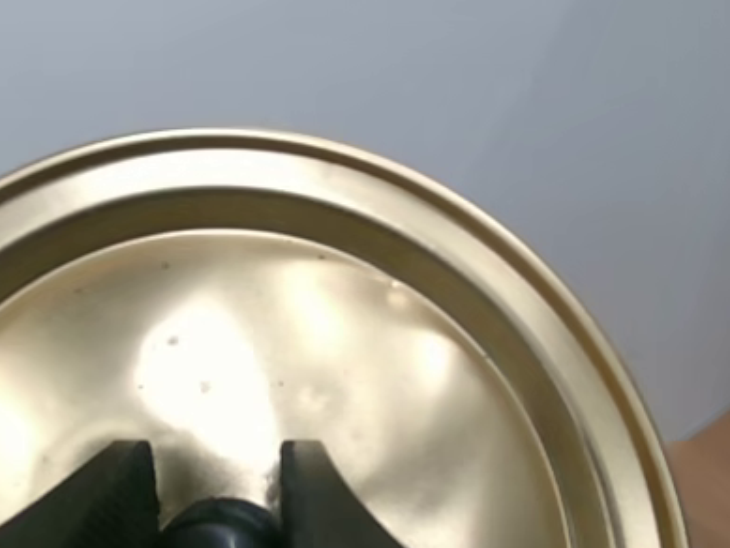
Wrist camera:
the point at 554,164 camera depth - 53.1 cm.
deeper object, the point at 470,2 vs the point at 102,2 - The point at 470,2.
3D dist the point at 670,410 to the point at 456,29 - 40.5 cm.
